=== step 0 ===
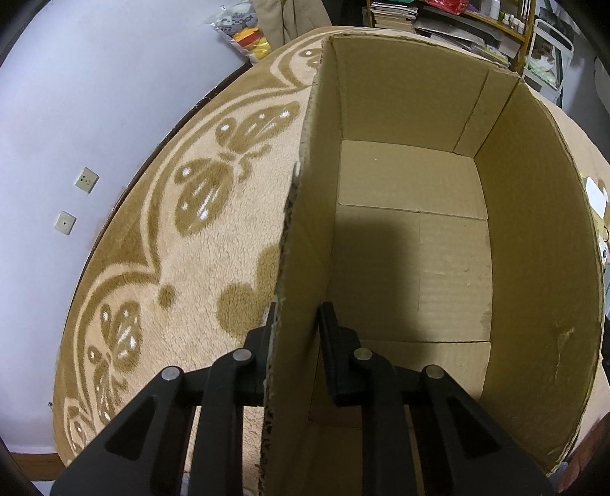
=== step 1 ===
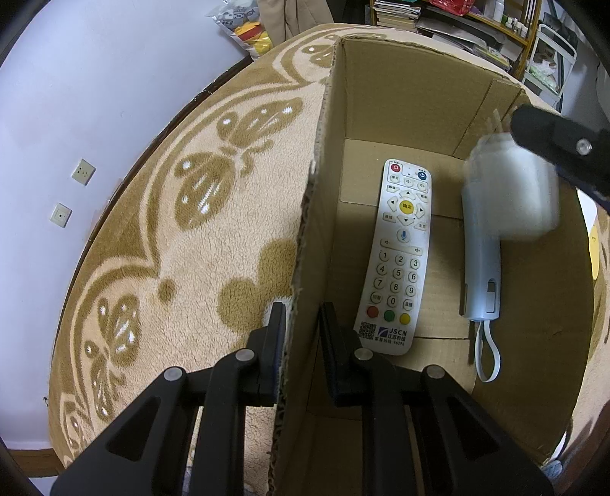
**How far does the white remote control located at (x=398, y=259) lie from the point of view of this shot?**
Maybe 5.8 inches.

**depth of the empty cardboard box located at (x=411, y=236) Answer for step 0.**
Around 6.4 inches.

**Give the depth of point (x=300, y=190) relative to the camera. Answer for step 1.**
Approximately 7.9 inches.

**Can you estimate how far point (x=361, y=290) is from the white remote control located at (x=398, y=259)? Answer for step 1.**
Somewhere around 1.4 inches.

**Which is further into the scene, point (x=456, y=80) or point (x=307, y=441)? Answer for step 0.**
That would be point (x=307, y=441).

